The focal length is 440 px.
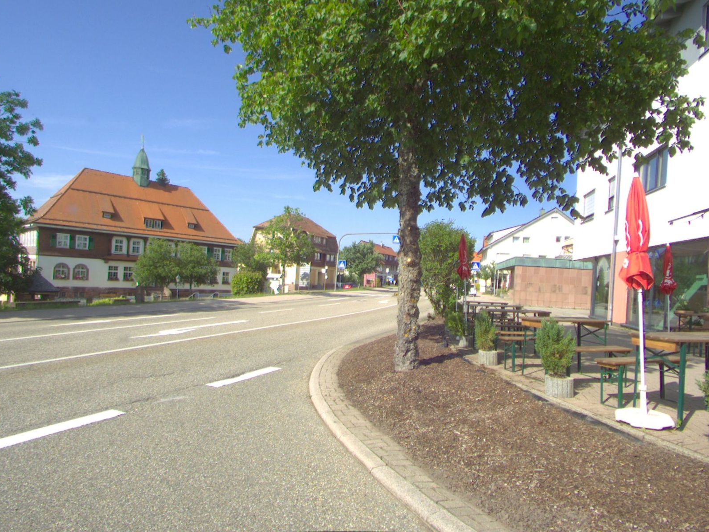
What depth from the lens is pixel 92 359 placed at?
7727 mm

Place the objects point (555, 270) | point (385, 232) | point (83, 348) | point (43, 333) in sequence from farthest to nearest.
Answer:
point (385, 232), point (555, 270), point (43, 333), point (83, 348)

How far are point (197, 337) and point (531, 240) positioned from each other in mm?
62770

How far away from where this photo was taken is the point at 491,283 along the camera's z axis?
220ft

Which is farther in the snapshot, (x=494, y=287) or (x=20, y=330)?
(x=494, y=287)

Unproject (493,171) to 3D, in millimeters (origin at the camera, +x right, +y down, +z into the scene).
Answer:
(2359, -1529, 7473)

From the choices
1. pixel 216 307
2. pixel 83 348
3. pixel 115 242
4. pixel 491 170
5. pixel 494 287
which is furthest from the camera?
pixel 494 287

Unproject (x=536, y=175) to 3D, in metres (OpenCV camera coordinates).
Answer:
(3.23, -1.54, 7.86)

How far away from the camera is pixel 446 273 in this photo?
16.4 m

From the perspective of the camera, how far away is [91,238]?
5540 centimetres

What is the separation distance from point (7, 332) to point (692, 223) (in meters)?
17.3

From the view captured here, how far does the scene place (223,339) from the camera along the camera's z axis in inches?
421

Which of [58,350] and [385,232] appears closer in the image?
[58,350]

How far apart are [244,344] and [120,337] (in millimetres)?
3114

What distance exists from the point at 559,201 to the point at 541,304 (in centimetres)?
2646

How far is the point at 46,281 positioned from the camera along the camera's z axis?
4581 cm

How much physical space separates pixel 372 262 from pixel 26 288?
122 ft

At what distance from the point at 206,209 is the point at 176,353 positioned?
66.6 meters

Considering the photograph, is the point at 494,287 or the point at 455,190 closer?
the point at 455,190

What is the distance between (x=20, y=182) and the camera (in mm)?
17011

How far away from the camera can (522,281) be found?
106 ft

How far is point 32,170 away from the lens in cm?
1694

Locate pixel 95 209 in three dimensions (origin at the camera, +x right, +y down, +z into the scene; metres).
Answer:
(-34.69, -7.32, 57.35)
